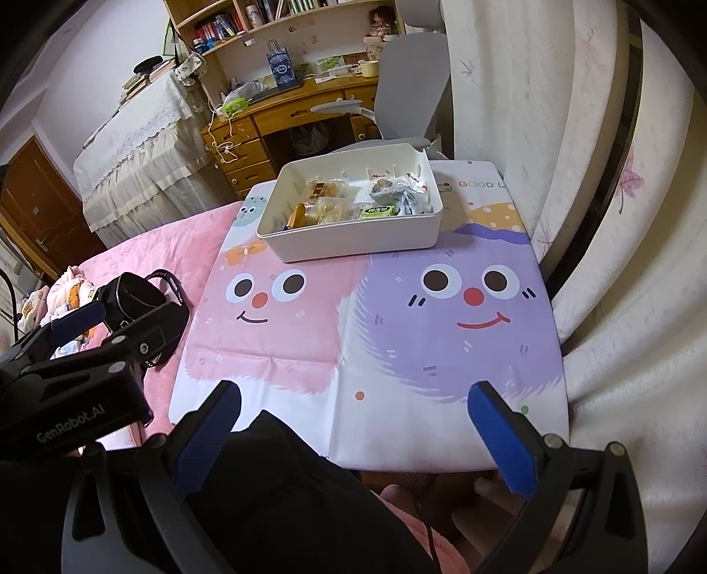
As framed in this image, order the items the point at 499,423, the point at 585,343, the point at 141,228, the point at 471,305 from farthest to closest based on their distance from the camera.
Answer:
the point at 141,228, the point at 471,305, the point at 585,343, the point at 499,423

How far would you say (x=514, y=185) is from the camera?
445 millimetres

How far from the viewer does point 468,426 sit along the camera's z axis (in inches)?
11.71

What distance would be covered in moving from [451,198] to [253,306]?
1.447 ft

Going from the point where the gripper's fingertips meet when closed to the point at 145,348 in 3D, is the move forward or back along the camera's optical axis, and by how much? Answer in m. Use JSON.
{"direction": "back", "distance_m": 0.042}

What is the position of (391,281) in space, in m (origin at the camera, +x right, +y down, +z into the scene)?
(0.058, -0.036, 0.430)

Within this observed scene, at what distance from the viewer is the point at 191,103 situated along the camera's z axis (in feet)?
3.38

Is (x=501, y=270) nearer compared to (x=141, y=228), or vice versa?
(x=501, y=270)

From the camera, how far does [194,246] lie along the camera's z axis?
2.677ft

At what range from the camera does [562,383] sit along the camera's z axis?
287mm

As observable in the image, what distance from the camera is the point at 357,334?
15.56 inches

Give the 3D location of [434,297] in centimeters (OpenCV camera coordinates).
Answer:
(12.1, -0.9, 39.9)

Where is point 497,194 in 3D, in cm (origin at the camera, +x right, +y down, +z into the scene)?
(30.4, -23.3, 48.7)

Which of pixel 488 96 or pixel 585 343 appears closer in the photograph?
pixel 585 343

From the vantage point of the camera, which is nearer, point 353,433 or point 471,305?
point 353,433

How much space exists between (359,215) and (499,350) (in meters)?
0.31

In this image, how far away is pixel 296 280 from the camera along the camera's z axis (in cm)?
47.3

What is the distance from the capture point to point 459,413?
309 millimetres

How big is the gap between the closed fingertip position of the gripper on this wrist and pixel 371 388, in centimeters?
23.6

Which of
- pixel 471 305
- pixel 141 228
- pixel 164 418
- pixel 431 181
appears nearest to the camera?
pixel 471 305

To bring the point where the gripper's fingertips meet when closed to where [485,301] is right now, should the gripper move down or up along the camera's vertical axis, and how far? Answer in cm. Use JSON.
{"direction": "up", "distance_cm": 4.0}

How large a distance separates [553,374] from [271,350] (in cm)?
42.9

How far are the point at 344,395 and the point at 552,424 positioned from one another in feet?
0.97

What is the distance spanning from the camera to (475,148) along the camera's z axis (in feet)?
1.88

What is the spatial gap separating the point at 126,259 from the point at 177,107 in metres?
0.90

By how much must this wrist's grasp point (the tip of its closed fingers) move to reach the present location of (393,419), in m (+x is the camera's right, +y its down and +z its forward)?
(0.049, 0.113, 0.194)

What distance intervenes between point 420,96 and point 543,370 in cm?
82.9
